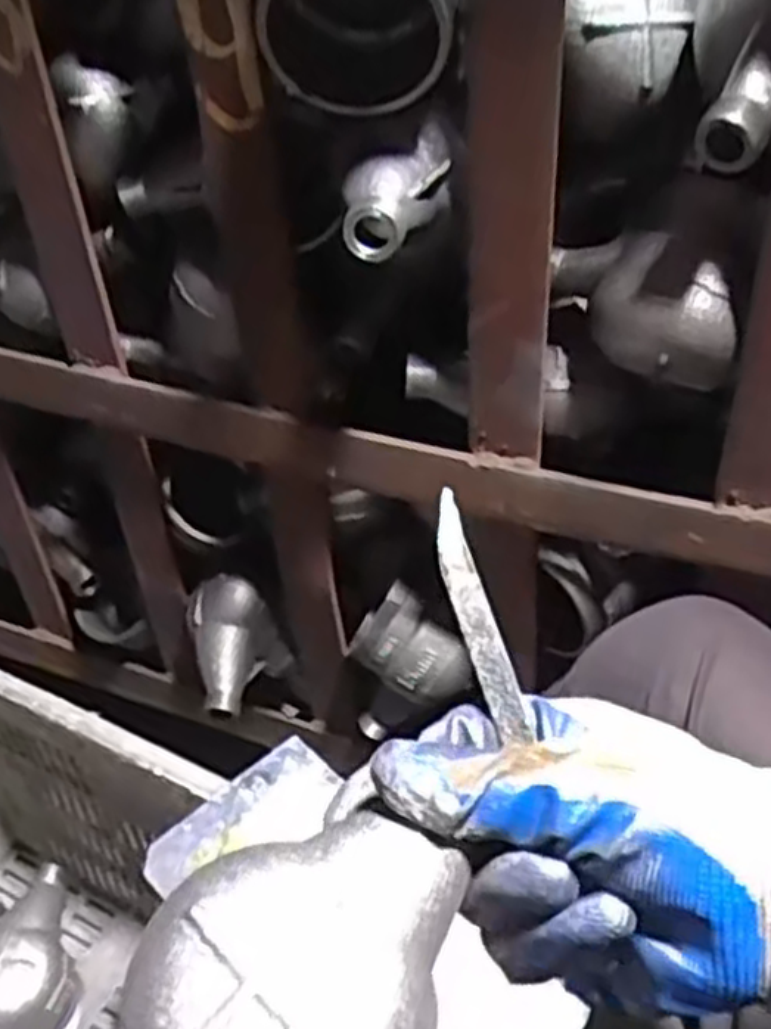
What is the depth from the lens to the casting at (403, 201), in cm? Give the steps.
Opposite edges: (342, 240), (448, 145)
Real span across the line of sight ≈ 6.4 cm
Span in pixels = √((448 − 342)² + (240 − 145)²) = 142 px
Focal length ≈ 1020 px
Distance = focal length × real span / span in pixels = 1020 × 6.4 / 142 = 46.0 cm
